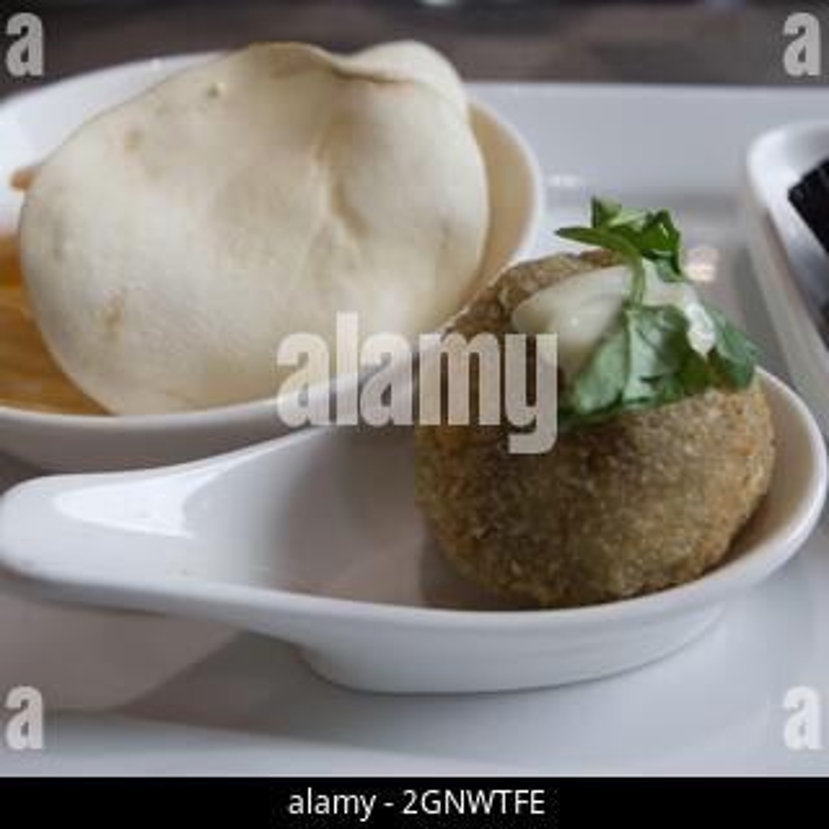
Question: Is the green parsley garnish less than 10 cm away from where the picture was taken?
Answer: No

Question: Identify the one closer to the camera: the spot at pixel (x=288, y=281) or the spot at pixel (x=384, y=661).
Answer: The spot at pixel (x=384, y=661)

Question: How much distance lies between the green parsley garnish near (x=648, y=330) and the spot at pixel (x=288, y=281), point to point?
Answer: 8 cm

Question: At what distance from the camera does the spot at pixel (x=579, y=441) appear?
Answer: 29 cm

